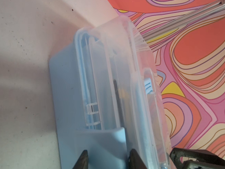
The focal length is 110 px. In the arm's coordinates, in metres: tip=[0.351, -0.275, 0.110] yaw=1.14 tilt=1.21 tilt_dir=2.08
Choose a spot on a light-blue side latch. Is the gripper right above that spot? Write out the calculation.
Light-blue side latch: pixel (102, 142)
Spot straight below the gripper: (107, 158)
Error right in the image: about -0.013 m
Error up in the image: about 0.012 m
Image right, in the arm's axes = (cos(yaw), sin(yaw)) = (cos(1.14), sin(1.14)) = (0.418, 0.909)
Image up, in the arm's axes = (-sin(yaw), cos(yaw)) = (-0.909, 0.418)
Move = error right * image right + error up * image up = -0.013 * (0.418, 0.909) + 0.012 * (-0.909, 0.418) = (-0.016, -0.007) m
Goal = tip + move = (0.351, -0.275) + (-0.016, -0.007) = (0.335, -0.282) m
Length of the move = sqrt((-0.016)^2 + (-0.007)^2) = 0.017 m
Lined up (within 0.02 m)? 0.017 < 0.02, so yes
